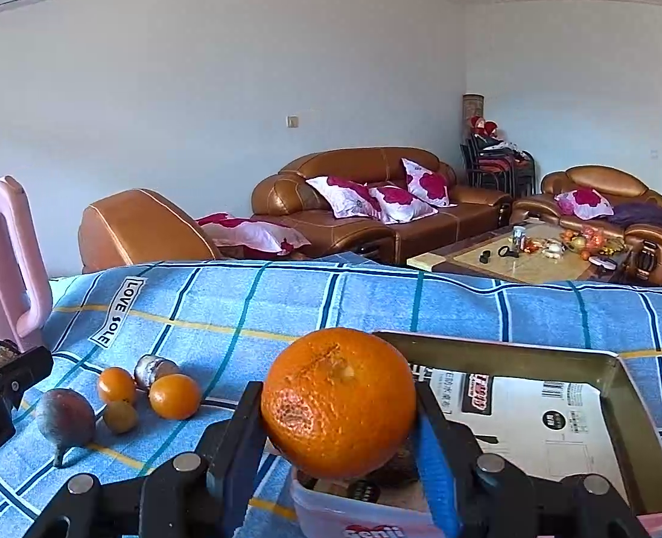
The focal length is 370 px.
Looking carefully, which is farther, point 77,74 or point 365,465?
point 77,74

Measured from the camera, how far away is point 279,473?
0.204 m

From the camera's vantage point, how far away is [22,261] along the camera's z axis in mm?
275

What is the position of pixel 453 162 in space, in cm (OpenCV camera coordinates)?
(140.4, -124.1, 400.6)

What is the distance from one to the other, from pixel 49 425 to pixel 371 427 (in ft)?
0.790

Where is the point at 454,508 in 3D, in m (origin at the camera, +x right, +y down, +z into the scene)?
(0.025, 0.048, 0.061)

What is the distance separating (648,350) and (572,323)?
82mm

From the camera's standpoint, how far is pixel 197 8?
195.0 centimetres

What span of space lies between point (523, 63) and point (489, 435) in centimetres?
453.8

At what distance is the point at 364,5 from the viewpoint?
2.791 metres

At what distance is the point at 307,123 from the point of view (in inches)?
108.19

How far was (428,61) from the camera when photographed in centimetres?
346.9

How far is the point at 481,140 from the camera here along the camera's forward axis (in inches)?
140.16

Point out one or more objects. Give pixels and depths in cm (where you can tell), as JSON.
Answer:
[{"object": "cut fruit", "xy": [153, 369], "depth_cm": 26.7}, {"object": "purple fruit", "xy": [66, 416], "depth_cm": 19.3}, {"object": "pink box", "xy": [639, 453]}, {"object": "small yellow fruit", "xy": [120, 416], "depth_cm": 23.1}]

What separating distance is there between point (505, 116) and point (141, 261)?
415.3cm

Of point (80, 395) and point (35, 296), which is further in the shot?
point (35, 296)

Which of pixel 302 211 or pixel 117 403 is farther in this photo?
pixel 302 211

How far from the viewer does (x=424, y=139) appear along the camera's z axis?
11.917ft
